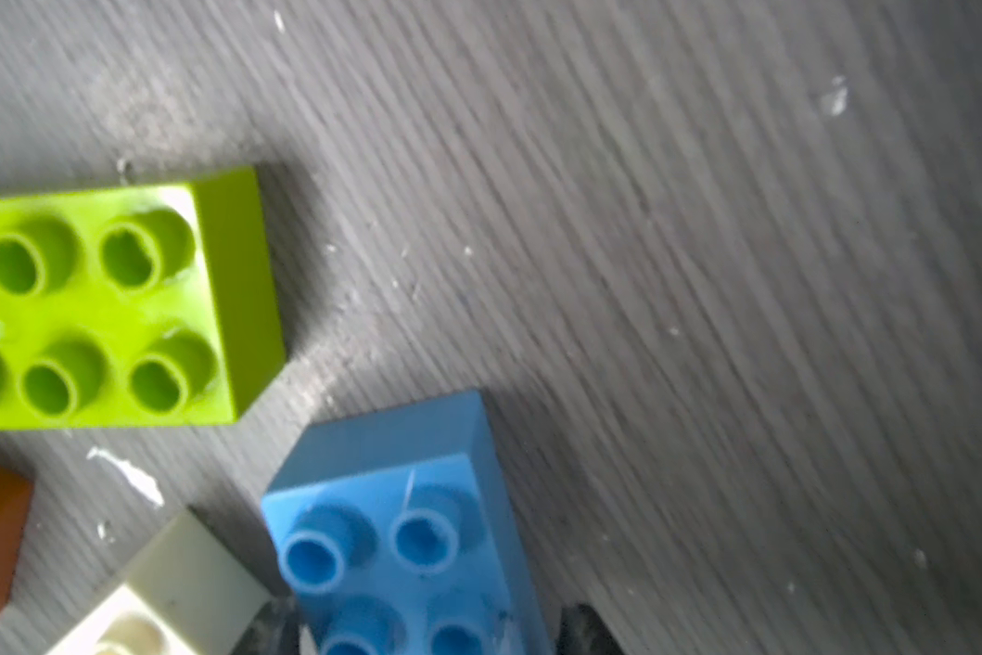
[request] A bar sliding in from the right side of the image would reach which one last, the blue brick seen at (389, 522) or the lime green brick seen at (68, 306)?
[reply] The lime green brick.
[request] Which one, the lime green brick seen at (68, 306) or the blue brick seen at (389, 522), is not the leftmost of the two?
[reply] The blue brick.
